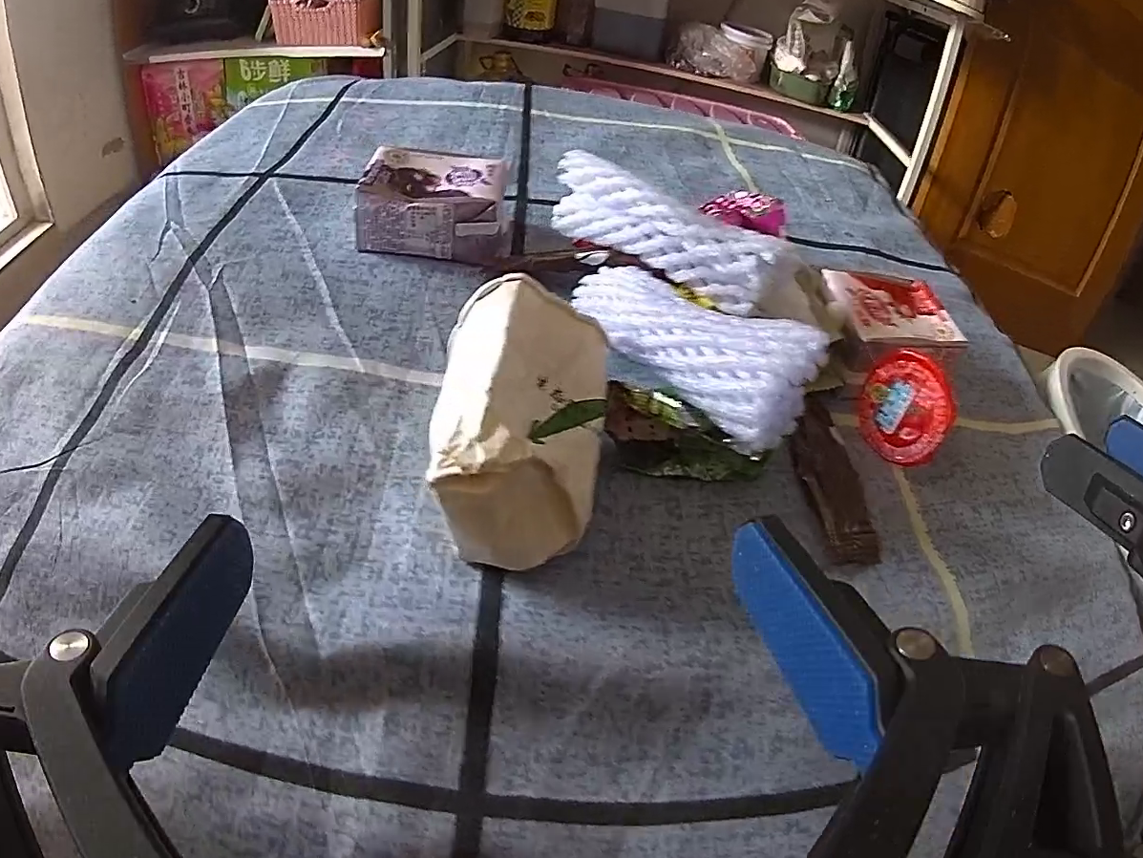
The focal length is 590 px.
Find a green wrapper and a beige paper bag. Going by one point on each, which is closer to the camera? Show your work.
Green wrapper: at (683, 449), depth ≈ 19.9 cm
Beige paper bag: at (516, 425), depth ≈ 16.8 cm
Depths: 16.8 < 19.9
Closer to the camera: beige paper bag
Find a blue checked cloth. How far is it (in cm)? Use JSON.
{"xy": [214, 407], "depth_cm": 20.7}
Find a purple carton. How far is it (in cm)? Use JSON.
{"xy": [429, 201], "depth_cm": 27.1}
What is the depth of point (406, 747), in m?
0.125
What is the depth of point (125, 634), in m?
0.065
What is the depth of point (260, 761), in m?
0.116
